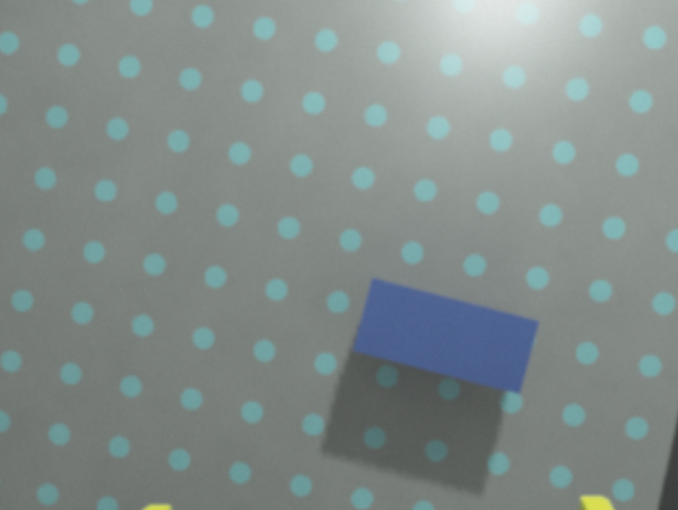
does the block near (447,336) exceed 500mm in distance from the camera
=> No
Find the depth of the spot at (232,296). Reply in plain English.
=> That's 429mm.
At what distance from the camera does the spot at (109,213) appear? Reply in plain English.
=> Close to 439mm.
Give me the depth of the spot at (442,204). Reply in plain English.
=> Around 420mm.
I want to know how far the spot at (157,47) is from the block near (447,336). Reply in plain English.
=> My estimate is 269mm.
